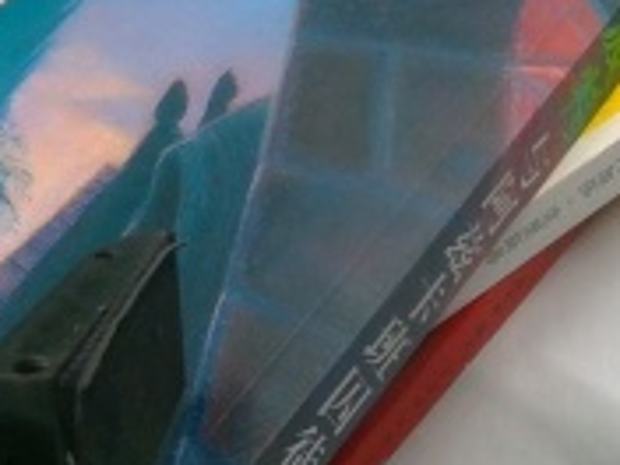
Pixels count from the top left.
1. Compute the depth of the surface at (68, 431) in camera coordinates. Answer in centimetres. Just the number.
6.6
2. I want to know how far the surface at (473, 153) is from the camera. Answer in centimetres. Just the number.
11.9
3. What's the camera depth reading for the surface at (456, 103), in centimetres? Just the number.
12.7
4. Now determine: the surface at (438, 118) or the surface at (36, 86), which is farther from the camera?
surface at (36, 86)
5. Is it more than 8.5 cm from the camera to the surface at (75, 371)?
no
